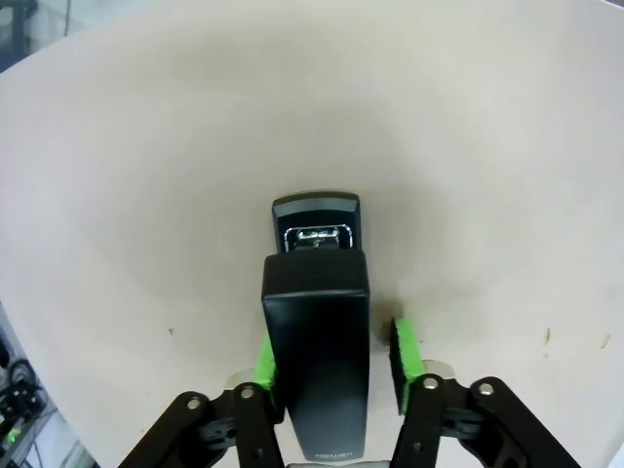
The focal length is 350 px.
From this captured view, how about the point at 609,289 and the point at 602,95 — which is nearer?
the point at 602,95

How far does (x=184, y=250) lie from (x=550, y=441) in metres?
0.147

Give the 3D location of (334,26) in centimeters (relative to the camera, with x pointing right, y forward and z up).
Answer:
(0.8, 11.2, 7.7)

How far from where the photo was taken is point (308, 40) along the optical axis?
0.375 ft

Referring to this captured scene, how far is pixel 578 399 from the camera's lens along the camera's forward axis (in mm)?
175

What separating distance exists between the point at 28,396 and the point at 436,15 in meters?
1.918

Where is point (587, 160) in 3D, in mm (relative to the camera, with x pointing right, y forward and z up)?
(125, 123, 36)

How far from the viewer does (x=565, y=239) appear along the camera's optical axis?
0.447ft

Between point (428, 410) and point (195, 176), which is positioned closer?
point (428, 410)

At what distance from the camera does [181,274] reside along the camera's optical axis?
0.483 ft

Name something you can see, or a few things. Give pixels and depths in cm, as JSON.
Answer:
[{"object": "black stapler", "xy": [317, 331], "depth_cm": 8.9}]

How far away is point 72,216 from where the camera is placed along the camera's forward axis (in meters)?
0.140

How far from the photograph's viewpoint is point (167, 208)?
13.7 centimetres

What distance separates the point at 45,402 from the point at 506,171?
196.2 cm

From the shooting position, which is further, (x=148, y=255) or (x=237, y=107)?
(x=148, y=255)

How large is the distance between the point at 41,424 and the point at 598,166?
205.3 centimetres

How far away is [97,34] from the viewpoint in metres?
0.111

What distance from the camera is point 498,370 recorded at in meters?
0.162
